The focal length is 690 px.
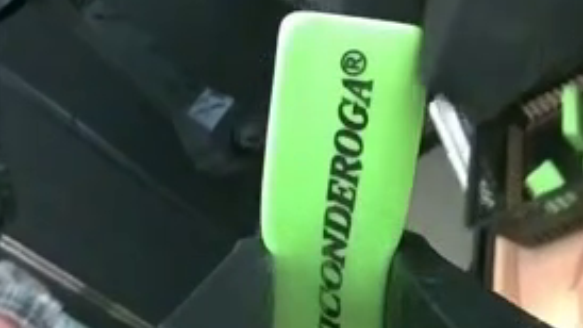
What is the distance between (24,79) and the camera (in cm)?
258.3

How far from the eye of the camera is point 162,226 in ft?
8.42

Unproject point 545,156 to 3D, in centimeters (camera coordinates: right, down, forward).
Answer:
(18.8, -0.6, 52.1)

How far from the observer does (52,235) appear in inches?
90.78

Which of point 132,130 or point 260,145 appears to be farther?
point 132,130

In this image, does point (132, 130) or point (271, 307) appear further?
point (132, 130)

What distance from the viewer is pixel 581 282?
0.43 meters

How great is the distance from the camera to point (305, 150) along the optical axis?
0.09 meters

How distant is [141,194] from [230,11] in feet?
3.49

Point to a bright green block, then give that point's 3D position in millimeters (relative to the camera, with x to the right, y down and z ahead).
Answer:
(341, 184), at (7, 3, 95)

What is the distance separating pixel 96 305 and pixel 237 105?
1709 mm

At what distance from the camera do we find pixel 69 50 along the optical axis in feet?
9.06

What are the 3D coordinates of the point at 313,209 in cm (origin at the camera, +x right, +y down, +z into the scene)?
(0.3, 0.6, 9.5)

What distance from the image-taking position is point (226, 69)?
9.839ft

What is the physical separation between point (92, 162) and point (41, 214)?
29.8cm

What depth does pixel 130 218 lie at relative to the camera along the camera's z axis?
250.8 centimetres

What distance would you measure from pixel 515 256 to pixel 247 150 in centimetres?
32.2

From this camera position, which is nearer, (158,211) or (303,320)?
(303,320)
